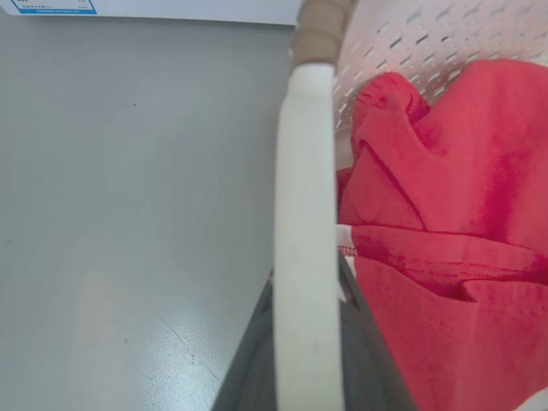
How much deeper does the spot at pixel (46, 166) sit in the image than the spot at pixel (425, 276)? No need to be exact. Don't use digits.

twenty centimetres

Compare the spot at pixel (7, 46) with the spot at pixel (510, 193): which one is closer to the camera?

the spot at pixel (510, 193)

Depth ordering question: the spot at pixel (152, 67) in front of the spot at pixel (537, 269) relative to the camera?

no

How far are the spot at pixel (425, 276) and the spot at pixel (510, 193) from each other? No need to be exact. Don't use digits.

seven centimetres

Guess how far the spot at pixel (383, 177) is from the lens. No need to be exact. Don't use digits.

sixteen centimetres

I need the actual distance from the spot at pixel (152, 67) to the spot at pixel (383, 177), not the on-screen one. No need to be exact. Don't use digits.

thirty-one centimetres

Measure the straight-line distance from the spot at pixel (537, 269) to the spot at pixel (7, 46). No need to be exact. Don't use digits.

forty-nine centimetres

